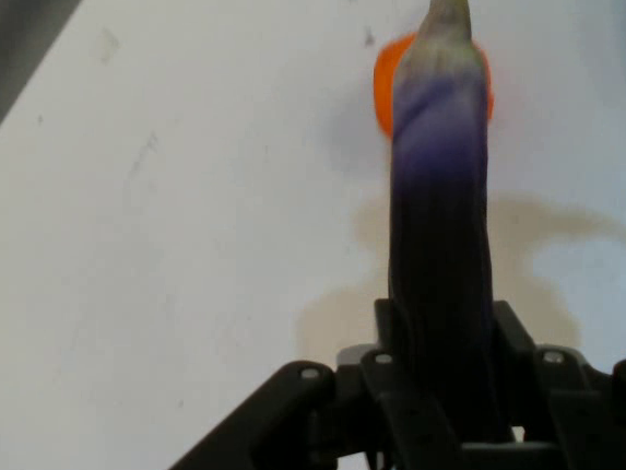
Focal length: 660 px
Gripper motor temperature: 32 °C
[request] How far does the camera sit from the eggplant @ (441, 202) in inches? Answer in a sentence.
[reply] It's about 6.3 inches away.
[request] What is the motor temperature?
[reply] The gripper motor temperature is 32 °C.
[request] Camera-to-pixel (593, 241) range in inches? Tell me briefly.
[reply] Roughly 13.1 inches.
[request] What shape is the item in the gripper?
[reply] It is long and narrow, tapering at the top.
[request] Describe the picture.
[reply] A black gripper holds a dark purple eggplant above a white surface, with an orange object partly hidden behind it.
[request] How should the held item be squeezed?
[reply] Gently
